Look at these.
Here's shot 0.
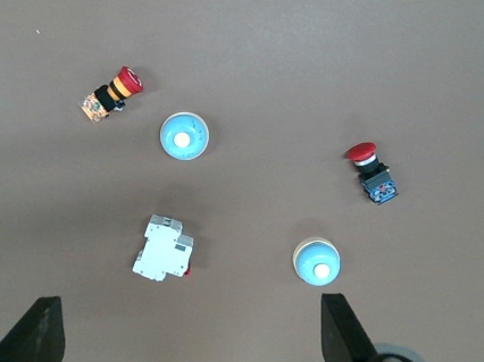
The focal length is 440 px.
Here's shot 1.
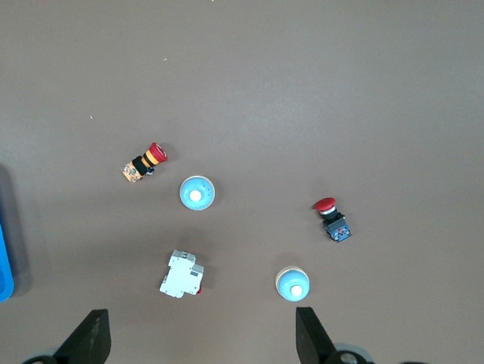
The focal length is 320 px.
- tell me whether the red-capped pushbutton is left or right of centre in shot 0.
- right
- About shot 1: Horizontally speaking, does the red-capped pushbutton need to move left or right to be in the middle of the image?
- left
